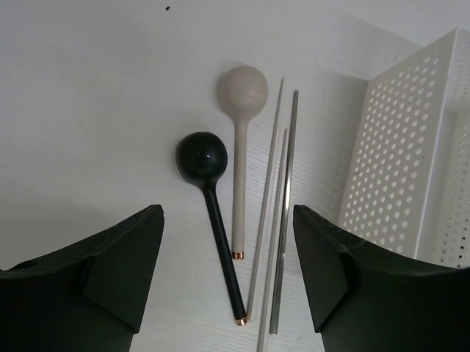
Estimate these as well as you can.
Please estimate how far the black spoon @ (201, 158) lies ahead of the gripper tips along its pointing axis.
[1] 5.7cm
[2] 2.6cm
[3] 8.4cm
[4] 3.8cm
[3] 8.4cm
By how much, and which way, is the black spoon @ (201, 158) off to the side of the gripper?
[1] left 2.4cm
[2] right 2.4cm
[1] left 2.4cm
